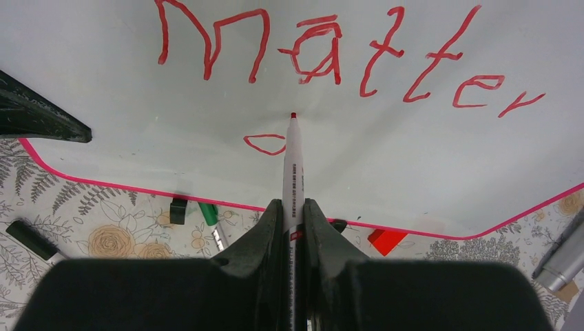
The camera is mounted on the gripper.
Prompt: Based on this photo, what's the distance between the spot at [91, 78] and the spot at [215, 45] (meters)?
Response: Approx. 0.075 m

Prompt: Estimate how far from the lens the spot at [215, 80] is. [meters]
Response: Approx. 0.161 m

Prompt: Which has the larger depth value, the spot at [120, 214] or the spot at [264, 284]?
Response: The spot at [120, 214]

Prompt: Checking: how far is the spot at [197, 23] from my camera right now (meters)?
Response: Approx. 0.134 m

